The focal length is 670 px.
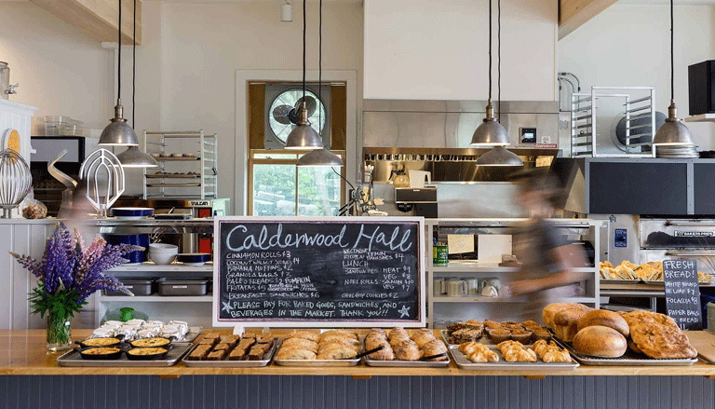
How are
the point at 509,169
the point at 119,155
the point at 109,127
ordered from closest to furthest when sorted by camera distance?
the point at 109,127, the point at 119,155, the point at 509,169

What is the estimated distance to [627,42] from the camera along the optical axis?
25.6 feet

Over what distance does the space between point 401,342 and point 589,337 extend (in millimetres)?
709

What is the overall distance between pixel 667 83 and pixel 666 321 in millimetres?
5987

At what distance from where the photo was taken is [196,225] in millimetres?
4305

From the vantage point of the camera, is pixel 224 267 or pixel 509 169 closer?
pixel 224 267

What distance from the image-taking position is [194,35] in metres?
7.94

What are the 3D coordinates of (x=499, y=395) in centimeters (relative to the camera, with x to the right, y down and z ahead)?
(59, 80, 281)

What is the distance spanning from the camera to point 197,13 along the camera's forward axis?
312 inches

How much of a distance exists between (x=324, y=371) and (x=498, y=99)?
190 inches

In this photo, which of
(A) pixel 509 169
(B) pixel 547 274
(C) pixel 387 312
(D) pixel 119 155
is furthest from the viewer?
(A) pixel 509 169

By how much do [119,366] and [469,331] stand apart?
1.38 meters

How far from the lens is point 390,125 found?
686cm

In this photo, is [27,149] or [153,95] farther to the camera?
[153,95]

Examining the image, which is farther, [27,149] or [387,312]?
[27,149]

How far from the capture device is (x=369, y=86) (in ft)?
22.1

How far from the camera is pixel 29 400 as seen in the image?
283cm

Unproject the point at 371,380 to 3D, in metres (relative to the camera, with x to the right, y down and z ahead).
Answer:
(0.06, 0.73, 2.79)

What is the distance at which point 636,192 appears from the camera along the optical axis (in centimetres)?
657

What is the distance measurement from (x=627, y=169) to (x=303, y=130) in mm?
3641

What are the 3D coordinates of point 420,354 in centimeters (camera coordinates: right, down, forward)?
(24, 56, 253)

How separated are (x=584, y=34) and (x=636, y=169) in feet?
6.72

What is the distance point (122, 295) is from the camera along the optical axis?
440 cm
